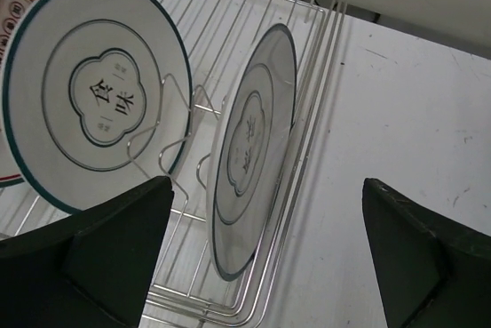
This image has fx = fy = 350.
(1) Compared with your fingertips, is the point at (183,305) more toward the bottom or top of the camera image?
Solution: Bottom.
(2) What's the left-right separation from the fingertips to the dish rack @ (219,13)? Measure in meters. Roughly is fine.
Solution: Left: 0.07 m.
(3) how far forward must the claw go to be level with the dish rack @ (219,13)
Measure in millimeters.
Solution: 335 mm.
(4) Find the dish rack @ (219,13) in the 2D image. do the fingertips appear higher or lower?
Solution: Lower.
